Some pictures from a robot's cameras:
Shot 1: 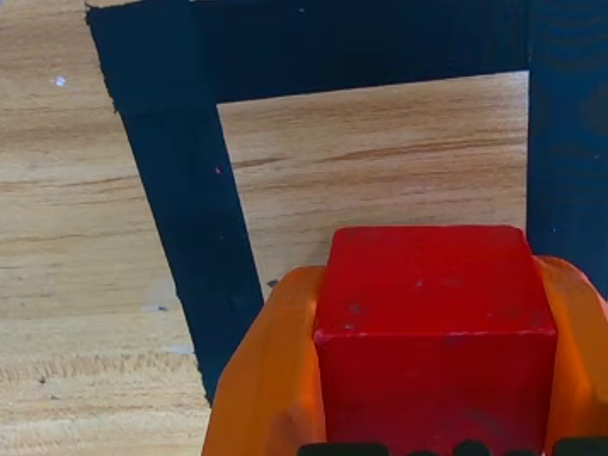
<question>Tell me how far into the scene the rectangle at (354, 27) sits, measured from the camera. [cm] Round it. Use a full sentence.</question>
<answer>The rectangle at (354, 27) is at a depth of 13 centimeters.</answer>
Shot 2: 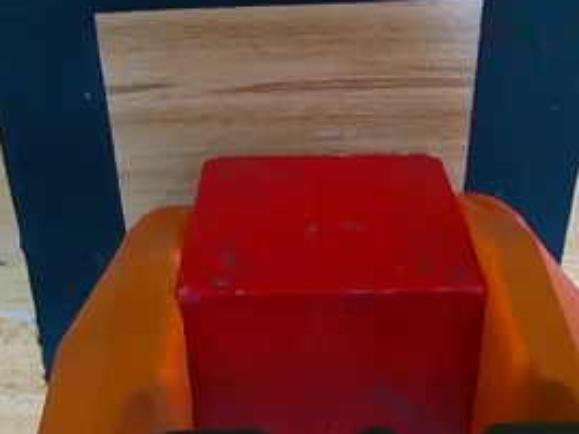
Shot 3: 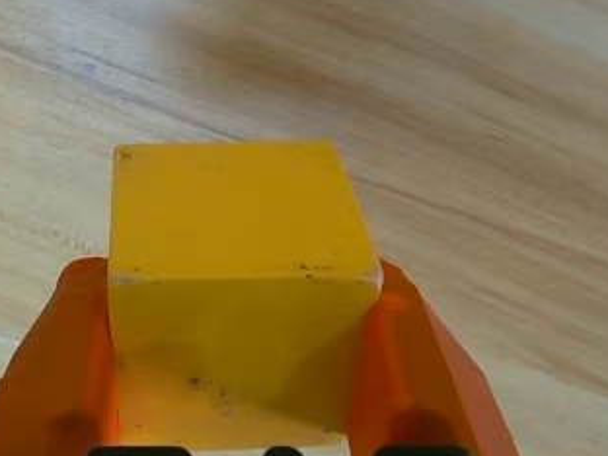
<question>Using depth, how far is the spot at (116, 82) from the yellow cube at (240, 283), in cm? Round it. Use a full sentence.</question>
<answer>As the crow flies, the spot at (116, 82) to the yellow cube at (240, 283) is 11 centimeters.</answer>
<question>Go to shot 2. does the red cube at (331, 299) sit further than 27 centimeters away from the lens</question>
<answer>No.</answer>
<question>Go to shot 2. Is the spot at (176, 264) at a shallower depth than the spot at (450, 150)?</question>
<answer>Yes.</answer>
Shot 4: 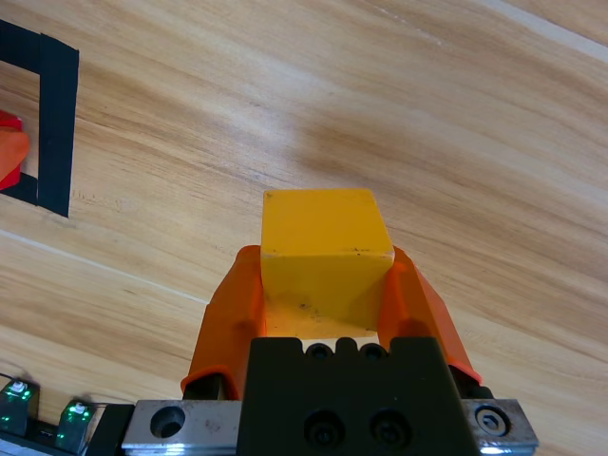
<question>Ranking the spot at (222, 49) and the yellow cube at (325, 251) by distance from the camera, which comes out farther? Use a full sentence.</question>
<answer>Between the yellow cube at (325, 251) and the spot at (222, 49), the one that lies farther from the camera is the spot at (222, 49).</answer>
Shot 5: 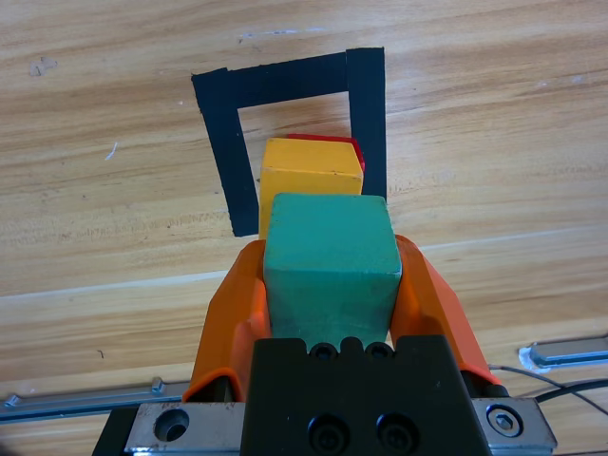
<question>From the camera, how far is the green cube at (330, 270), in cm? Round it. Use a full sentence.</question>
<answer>The image puts the green cube at (330, 270) at a depth of 11 centimeters.</answer>
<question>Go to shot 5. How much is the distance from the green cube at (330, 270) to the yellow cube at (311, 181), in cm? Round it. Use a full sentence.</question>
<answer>Measured point to point, the green cube at (330, 270) and the yellow cube at (311, 181) are 5 centimeters apart.</answer>
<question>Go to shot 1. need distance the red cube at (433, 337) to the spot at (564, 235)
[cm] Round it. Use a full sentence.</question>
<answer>The distance from the red cube at (433, 337) to the spot at (564, 235) is 5 centimeters.</answer>
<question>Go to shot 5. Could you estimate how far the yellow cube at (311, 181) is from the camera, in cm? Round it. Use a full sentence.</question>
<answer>The depth of the yellow cube at (311, 181) is 15 centimeters.</answer>
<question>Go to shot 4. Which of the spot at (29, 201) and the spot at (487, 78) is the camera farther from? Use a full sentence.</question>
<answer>Of the spot at (29, 201) and the spot at (487, 78), the one sitting further away is the spot at (29, 201).</answer>
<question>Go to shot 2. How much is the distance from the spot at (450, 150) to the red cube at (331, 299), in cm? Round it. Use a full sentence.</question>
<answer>The distance separating the spot at (450, 150) and the red cube at (331, 299) is roughly 5 centimeters.</answer>
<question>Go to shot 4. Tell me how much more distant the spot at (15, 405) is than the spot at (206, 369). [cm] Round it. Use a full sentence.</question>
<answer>The range offset of the spot at (15, 405) beyond the spot at (206, 369) is 22 centimeters.</answer>
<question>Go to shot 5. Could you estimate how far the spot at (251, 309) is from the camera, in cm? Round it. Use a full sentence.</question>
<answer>The spot at (251, 309) sits 10 centimeters from the camera.</answer>
